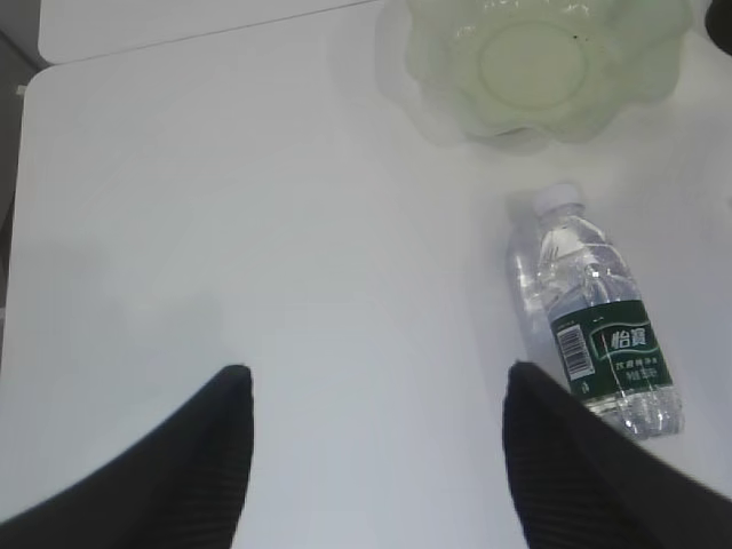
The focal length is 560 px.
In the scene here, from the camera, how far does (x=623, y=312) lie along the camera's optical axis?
353 mm

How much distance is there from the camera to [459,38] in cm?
49.7

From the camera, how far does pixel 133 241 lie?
1.570ft

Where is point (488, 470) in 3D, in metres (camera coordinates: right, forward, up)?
(0.083, 0.384, -0.146)

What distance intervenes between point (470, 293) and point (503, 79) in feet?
0.640

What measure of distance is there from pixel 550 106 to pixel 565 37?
72mm

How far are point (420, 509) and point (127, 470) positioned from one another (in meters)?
0.340

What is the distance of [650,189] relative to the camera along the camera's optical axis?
441 mm

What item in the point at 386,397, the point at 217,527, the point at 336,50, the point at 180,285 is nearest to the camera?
the point at 217,527

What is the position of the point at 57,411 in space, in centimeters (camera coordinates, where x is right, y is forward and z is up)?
(-23.7, 43.5, -11.9)

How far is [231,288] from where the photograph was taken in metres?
0.453

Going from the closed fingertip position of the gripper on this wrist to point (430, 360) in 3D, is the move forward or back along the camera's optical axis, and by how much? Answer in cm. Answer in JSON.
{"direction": "forward", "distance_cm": 29.3}

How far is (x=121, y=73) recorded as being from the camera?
544 mm

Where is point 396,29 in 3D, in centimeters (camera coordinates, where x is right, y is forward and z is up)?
(2.7, 52.3, 21.0)

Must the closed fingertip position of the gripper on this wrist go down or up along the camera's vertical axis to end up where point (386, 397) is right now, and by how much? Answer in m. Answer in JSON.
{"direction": "down", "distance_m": 0.071}

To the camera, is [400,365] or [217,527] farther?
[400,365]

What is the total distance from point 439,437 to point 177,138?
0.342m

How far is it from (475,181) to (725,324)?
206 mm

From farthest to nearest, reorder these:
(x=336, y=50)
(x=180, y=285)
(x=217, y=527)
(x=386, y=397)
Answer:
(x=336, y=50) > (x=180, y=285) > (x=386, y=397) > (x=217, y=527)

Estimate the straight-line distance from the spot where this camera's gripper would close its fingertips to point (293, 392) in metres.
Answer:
0.311

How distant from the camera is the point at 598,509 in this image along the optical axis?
0.076 meters

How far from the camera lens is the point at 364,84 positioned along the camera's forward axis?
1.661 ft

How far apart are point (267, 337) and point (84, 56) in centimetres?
34.9

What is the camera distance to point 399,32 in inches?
20.52

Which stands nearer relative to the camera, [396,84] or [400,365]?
[400,365]

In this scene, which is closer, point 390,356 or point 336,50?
point 390,356

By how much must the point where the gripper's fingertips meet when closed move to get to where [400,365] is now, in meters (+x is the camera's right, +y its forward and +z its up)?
(0.023, 0.295, -0.049)
